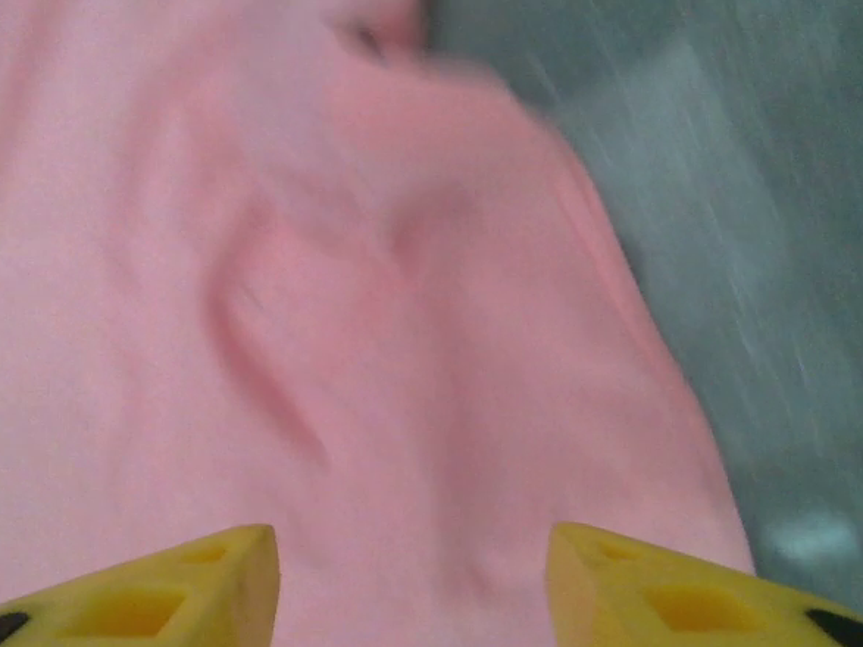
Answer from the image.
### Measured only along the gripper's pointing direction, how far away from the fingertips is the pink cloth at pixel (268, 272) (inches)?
about 5 in

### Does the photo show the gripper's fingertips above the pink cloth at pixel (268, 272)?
no

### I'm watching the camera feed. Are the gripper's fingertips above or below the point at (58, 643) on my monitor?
above

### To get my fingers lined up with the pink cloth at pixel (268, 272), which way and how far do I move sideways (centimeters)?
left by 5 cm

